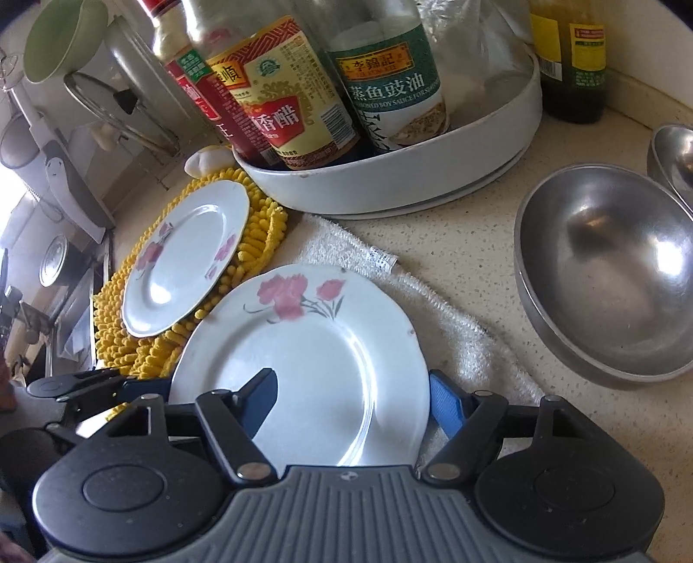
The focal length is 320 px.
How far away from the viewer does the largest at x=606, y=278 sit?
12.3 cm
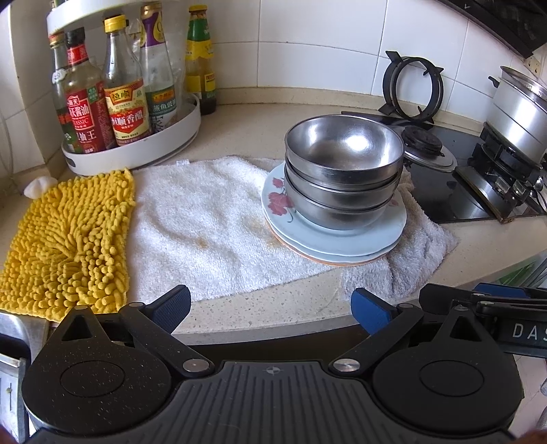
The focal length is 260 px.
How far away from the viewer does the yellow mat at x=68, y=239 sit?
25.9 cm
